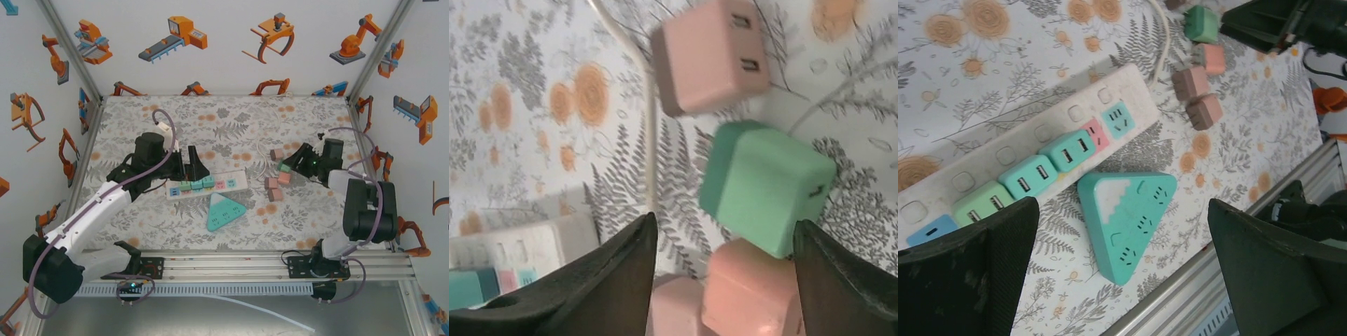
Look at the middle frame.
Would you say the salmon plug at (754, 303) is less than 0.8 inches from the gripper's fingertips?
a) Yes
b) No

b

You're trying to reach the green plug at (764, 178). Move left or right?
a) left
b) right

b

